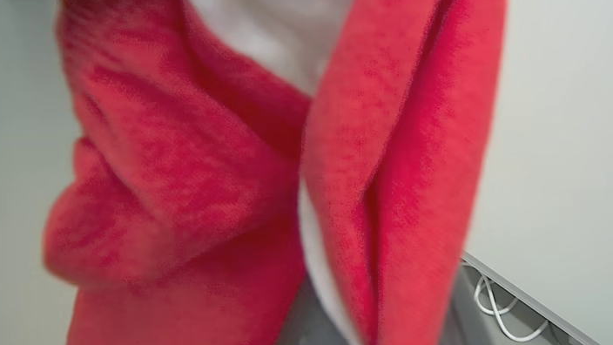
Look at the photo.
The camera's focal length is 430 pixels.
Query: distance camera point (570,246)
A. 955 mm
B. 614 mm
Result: B
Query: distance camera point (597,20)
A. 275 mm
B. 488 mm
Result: B
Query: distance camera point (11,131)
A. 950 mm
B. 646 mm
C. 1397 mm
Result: A
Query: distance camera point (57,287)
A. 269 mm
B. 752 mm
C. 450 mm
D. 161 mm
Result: B
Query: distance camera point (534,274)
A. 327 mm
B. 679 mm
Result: B
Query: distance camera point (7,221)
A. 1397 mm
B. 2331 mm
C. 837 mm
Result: C
